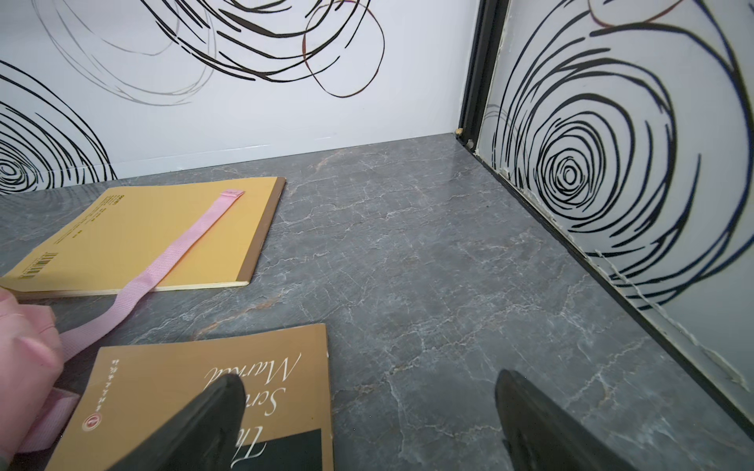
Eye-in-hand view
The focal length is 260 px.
### The gripper needs to line up with the brown book located at column 145, row 380; what side-to-side move does that take? Reply in plain English.
For the brown book located at column 145, row 380: 14.1 cm to the left.

### Given the gripper's current pointing direction, how far ahead of the fingertips is the pink strap located at column 79, row 337? Tell me briefly.
Roughly 9.8 cm ahead of the tips.

### What forward advance puts the fingertips level with the brown book located at column 145, row 380? Tell me briefly.
5.1 cm or so.

### Should the hand be moved left or right to match up with the pink strap located at column 79, row 337? Tell me briefly.
Left.

